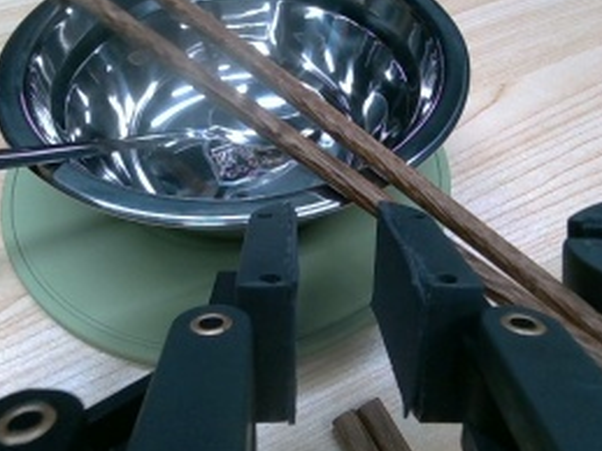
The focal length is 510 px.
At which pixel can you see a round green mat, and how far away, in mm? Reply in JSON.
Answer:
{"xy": [108, 289], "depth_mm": 153}

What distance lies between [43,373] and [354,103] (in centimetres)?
13.3

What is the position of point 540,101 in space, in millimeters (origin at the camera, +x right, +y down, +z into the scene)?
(102, -53, 218)

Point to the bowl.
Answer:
(235, 80)

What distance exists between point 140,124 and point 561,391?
0.157m

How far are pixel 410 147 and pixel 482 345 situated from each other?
0.228 feet

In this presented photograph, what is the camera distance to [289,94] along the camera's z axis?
0.123m

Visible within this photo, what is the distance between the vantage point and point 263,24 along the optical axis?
19.5 centimetres

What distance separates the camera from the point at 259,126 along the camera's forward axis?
0.369 ft

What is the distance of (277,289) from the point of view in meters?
0.065

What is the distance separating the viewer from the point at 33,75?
0.477 ft

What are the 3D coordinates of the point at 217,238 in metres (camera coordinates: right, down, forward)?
(-0.027, 0.004, 0.162)

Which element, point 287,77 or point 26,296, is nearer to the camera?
point 287,77

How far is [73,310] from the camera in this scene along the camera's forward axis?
0.488ft

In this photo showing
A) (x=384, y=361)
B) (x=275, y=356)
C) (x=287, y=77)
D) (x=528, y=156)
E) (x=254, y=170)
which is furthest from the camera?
(x=528, y=156)

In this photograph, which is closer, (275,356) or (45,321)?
(275,356)

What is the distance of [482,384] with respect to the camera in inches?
2.55

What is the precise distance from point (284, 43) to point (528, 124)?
105 millimetres

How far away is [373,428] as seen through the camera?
0.424 feet

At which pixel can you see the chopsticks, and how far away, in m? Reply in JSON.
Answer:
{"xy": [282, 124], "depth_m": 0.111}
